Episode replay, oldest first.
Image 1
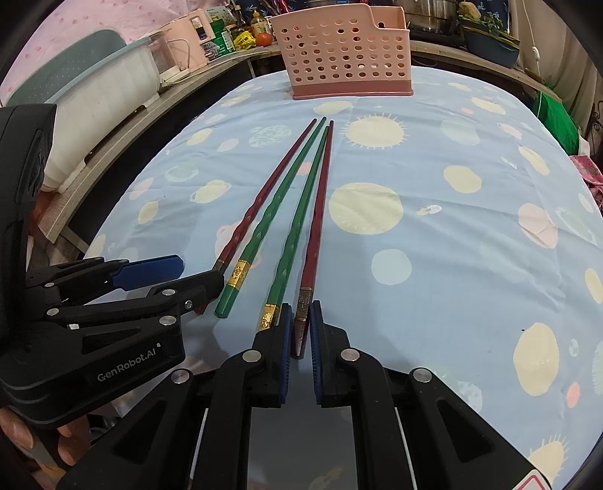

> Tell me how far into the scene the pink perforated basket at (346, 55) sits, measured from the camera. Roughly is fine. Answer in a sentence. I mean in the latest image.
The camera depth at the pink perforated basket at (346, 55) is 9 inches.
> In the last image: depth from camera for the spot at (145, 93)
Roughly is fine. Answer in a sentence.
Judging by eye, the spot at (145, 93) is 14 inches from the camera.
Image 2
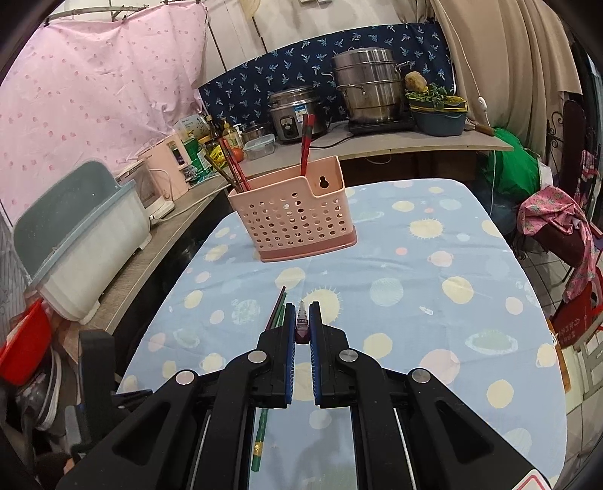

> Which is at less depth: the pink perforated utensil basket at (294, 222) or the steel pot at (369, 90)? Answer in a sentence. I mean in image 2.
The nearer to the camera, of the pink perforated utensil basket at (294, 222) and the steel pot at (369, 90), is the pink perforated utensil basket.
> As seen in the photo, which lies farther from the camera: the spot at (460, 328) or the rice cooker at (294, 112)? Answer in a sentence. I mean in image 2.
Given the spot at (460, 328) and the rice cooker at (294, 112), the farther one from the lens is the rice cooker at (294, 112).
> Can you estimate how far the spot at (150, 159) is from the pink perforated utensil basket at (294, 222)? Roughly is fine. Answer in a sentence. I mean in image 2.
The pink perforated utensil basket at (294, 222) and the spot at (150, 159) are 27 inches apart.
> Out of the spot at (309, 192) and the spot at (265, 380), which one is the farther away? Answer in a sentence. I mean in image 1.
When the spot at (309, 192) and the spot at (265, 380) are compared by camera distance, the farther is the spot at (309, 192).
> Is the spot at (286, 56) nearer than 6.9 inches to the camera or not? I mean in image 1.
no
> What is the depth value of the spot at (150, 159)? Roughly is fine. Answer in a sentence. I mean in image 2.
The spot at (150, 159) lies at roughly 27 inches from the camera.
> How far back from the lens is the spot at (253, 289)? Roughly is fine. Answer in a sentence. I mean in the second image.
The picture puts the spot at (253, 289) at a depth of 16 inches.
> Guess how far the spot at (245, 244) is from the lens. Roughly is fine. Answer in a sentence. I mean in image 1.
The distance from the camera to the spot at (245, 244) is 7 inches.
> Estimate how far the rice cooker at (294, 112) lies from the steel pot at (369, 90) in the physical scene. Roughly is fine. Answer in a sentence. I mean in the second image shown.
From the steel pot at (369, 90) to the rice cooker at (294, 112) it is 14 inches.
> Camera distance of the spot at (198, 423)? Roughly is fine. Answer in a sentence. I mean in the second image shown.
The spot at (198, 423) lies at roughly 2 inches from the camera.
